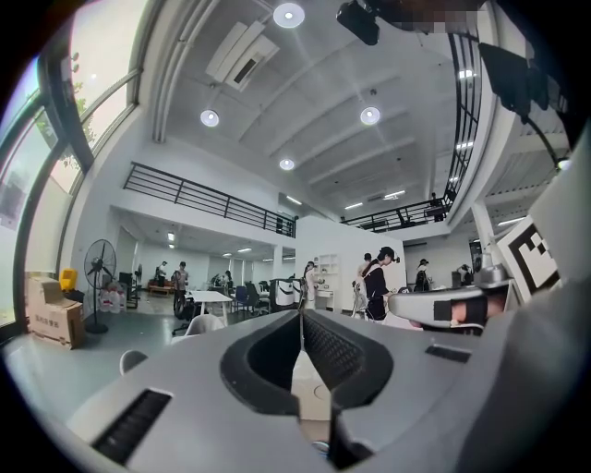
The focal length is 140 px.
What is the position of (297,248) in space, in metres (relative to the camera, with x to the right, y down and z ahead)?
(0.063, 0.387, 5.294)

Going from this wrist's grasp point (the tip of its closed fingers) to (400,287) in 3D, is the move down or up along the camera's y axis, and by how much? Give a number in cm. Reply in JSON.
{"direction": "down", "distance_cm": 118.8}

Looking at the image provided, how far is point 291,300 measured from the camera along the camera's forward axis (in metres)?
3.972

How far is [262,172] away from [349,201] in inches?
205.76

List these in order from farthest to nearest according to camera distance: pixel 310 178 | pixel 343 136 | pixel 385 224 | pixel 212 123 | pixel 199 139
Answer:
pixel 310 178 > pixel 385 224 > pixel 343 136 > pixel 199 139 > pixel 212 123

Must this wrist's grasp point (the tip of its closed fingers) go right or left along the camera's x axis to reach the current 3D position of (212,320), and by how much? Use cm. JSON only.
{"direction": "left", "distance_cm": 74.3}

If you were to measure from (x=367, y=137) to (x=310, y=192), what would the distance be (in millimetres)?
3636

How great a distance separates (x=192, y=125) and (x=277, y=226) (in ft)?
15.407

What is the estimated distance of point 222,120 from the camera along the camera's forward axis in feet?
11.183

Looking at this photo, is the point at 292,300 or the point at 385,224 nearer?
the point at 292,300

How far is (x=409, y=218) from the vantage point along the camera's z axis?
436.9 cm

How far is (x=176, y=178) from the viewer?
289.7 centimetres

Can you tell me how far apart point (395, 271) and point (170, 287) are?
338.86 inches

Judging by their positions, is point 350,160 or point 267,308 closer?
point 267,308

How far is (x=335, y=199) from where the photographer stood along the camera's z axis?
300.92 inches

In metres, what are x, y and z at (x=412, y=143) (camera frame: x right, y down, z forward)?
(4.364, -3.553, 3.724)

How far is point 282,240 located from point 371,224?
11.584ft

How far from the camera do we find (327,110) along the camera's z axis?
332.2cm

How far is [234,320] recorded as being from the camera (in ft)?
9.699

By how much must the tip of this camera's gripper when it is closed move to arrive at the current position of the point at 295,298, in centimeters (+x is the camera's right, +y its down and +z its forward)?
(-4.3, 185.6, 404.6)

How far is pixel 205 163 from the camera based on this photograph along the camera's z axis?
3.532m

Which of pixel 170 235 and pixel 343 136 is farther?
pixel 343 136

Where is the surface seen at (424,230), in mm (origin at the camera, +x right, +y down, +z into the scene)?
(4151, -243, 3579)

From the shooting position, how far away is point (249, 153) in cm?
466.3

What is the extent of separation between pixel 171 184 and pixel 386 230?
7173mm

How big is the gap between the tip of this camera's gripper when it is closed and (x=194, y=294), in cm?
286.4

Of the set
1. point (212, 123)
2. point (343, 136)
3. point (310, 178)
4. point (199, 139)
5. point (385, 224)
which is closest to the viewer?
point (212, 123)
